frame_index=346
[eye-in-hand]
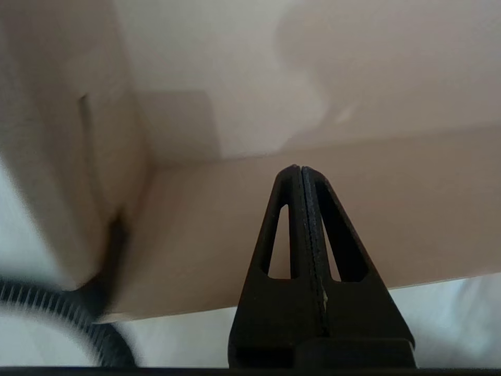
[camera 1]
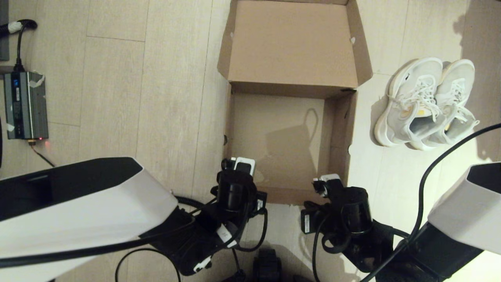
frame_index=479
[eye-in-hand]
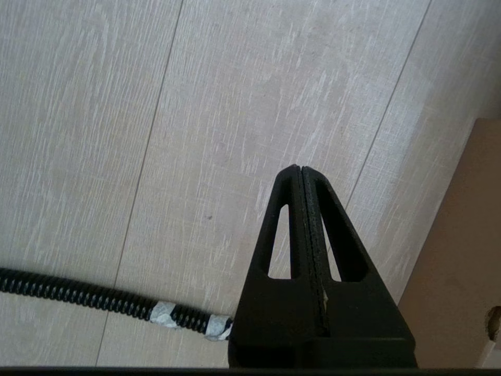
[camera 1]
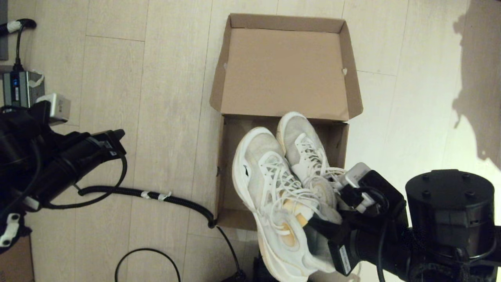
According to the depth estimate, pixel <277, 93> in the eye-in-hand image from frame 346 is 223 millimetres from the camera.
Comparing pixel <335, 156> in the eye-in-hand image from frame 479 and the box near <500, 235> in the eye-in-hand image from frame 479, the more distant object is pixel <335, 156> in the eye-in-hand image from frame 479.
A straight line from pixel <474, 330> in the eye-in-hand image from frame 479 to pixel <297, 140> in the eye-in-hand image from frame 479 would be 218 millimetres long.
